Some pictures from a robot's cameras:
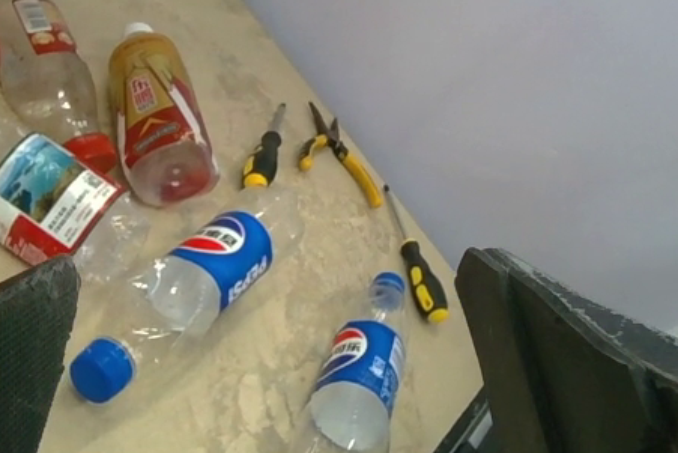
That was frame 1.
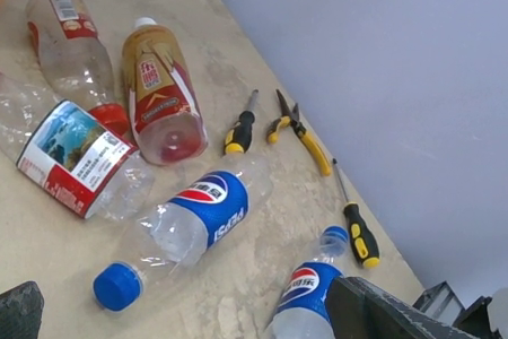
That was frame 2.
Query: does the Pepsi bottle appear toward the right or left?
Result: left
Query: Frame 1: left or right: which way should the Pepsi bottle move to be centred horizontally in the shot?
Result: right
